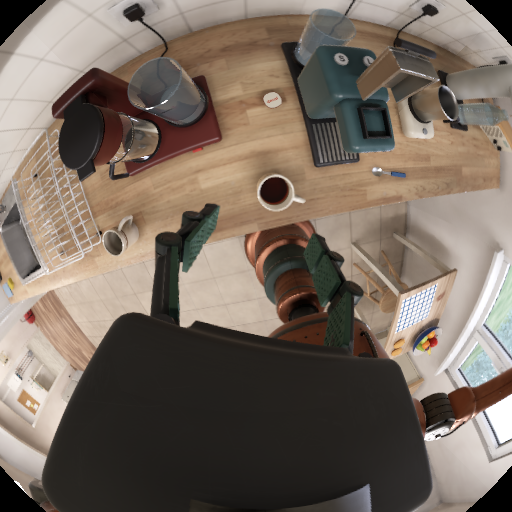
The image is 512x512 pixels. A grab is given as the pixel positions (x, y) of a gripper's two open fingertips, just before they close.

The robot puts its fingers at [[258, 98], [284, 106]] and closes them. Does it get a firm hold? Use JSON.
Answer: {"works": true}

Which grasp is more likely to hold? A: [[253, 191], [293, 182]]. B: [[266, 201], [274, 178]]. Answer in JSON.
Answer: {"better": "A", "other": "too_narrow"}

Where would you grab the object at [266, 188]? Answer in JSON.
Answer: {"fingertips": [[265, 208], [275, 170]]}

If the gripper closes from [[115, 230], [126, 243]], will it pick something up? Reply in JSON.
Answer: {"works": false, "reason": "too_narrow"}

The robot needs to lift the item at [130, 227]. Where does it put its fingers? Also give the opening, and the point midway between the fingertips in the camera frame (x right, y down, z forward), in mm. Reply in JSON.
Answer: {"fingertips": [[112, 224], [129, 250]], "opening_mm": 90, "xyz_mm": [-374, -51, 463]}

